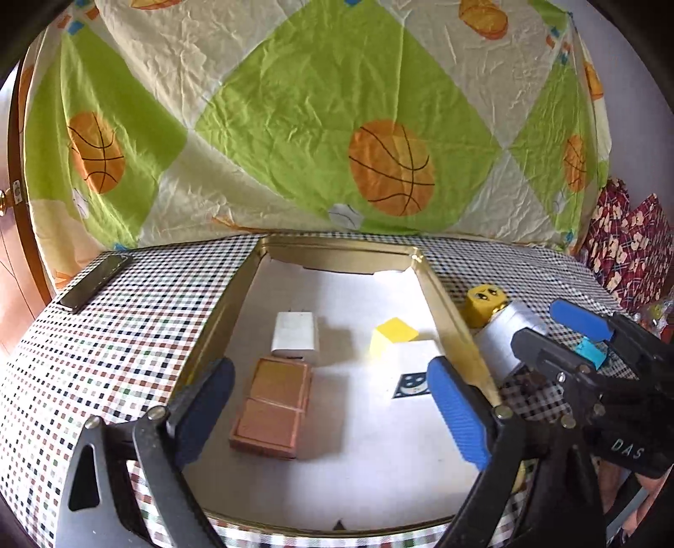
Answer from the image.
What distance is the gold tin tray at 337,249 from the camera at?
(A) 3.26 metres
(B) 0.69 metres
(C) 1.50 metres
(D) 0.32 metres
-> D
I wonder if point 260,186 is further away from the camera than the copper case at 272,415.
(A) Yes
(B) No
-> A
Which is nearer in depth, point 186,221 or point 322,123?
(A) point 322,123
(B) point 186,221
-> A
